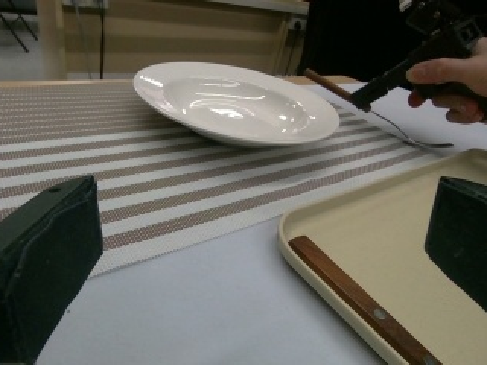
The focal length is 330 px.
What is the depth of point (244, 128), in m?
0.353
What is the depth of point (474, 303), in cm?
20.1
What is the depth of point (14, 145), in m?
0.254
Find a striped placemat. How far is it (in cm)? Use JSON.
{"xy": [134, 175], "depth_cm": 25.0}
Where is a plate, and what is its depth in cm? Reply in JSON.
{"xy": [236, 104], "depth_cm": 39.8}
